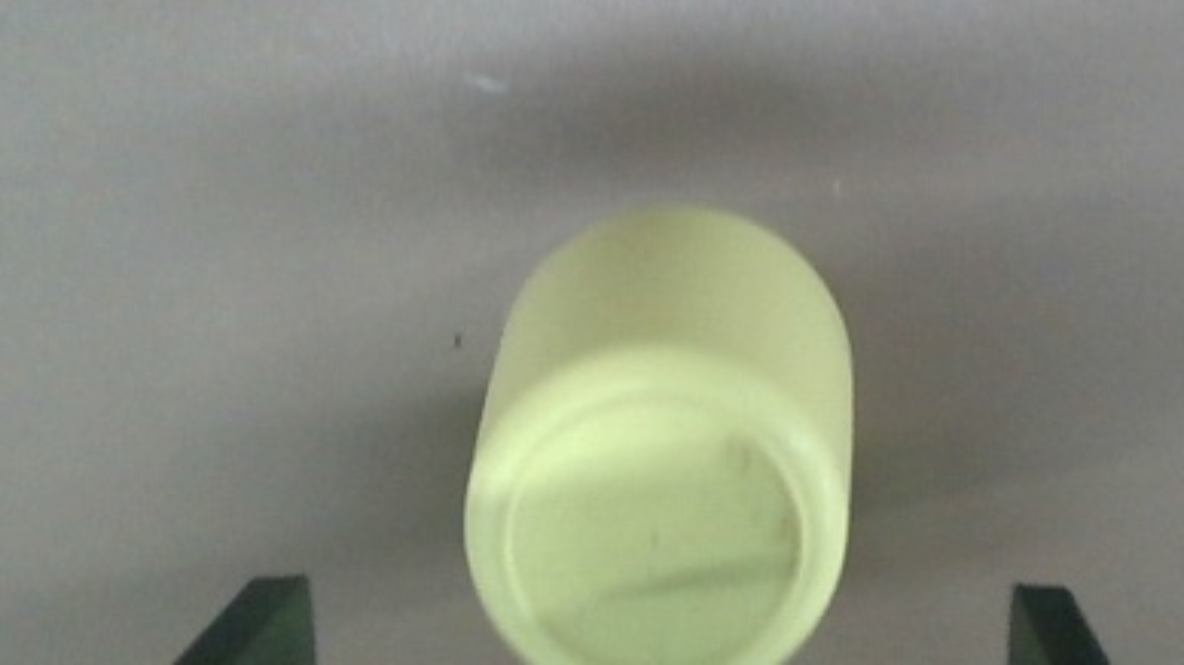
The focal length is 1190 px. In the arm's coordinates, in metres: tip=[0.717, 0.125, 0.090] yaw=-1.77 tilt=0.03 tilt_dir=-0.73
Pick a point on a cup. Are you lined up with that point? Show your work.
Cup: pixel (666, 498)
Where the gripper would land: (677, 582)
Gap right in the image ≈ -0.002 m
Gap up in the image ≈ 0.013 m
Image right, in the arm's axes = (cos(yaw), sin(yaw)) = (cos(-1.77), sin(-1.77)) = (-0.198, -0.980)
Image up, in the arm's axes = (-sin(yaw), cos(yaw)) = (0.980, -0.198)
Move = gap right × image right + gap up × image up = -0.002 × (-0.198, -0.980) + 0.013 × (0.980, -0.198) = (0.013, -0.001) m
New position = tip + move = (0.717, 0.125) + (0.013, -0.001) = (0.730, 0.124) m
Length of the move = √(0.013² + (-0.001)²) = 0.013 m
Lined up (within 0.02 m)? 0.013 < 0.02, so yes
